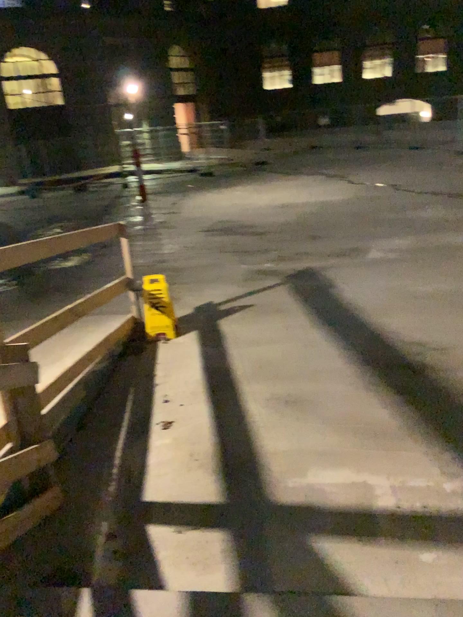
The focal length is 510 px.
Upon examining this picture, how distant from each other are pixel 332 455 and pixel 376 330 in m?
1.83

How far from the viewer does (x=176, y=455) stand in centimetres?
339

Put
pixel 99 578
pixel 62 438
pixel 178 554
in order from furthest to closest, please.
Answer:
1. pixel 62 438
2. pixel 178 554
3. pixel 99 578

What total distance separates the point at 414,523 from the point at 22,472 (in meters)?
2.09

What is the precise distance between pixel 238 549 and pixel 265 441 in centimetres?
90

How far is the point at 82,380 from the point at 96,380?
9.9 inches

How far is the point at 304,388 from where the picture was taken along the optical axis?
3.98 meters

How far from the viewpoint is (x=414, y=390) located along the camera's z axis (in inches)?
148

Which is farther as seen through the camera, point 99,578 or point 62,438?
point 62,438

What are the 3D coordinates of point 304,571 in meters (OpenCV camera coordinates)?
(0.35, 1.27, 2.41)

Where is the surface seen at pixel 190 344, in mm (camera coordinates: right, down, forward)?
(-381, 410, 4879)

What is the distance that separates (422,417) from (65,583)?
2.40m

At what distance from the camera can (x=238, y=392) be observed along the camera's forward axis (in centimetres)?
403

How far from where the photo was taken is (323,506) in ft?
9.31

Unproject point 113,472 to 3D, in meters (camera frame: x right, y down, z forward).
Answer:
(-0.75, 1.10, 3.28)

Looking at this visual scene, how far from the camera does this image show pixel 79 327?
500 cm

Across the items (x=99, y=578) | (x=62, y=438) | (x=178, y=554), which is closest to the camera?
(x=99, y=578)

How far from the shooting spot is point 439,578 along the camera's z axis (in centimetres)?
234

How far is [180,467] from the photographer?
3.27m

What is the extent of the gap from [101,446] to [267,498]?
1.27 m

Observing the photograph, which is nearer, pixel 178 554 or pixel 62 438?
pixel 178 554

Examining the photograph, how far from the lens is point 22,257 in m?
3.35
